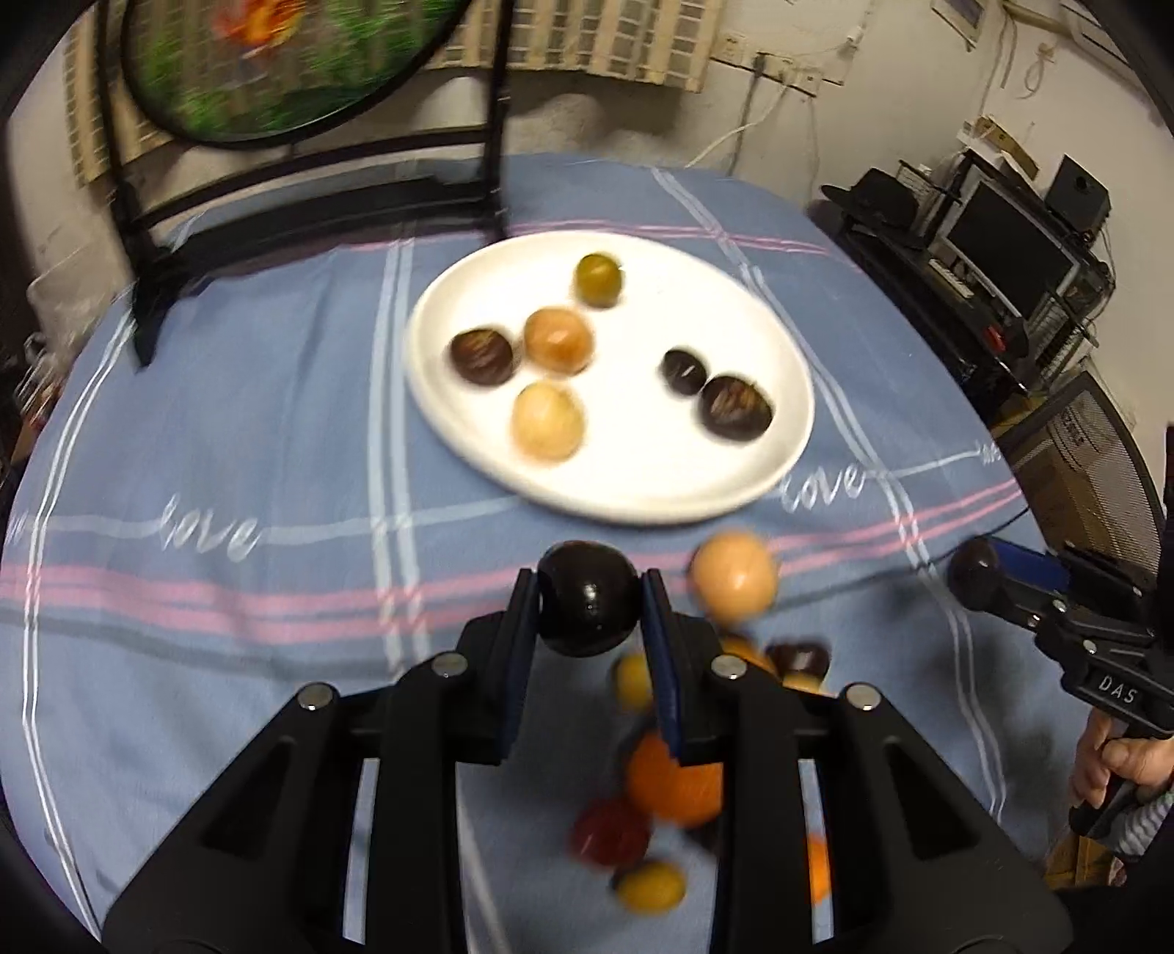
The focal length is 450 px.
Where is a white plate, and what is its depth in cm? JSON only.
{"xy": [777, 344], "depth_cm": 29.7}
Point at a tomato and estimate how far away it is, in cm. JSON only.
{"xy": [608, 834], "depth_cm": 12.8}
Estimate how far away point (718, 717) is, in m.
0.070
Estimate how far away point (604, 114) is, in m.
0.795
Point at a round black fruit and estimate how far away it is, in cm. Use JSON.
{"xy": [587, 607], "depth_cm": 10.7}
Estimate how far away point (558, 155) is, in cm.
48.0
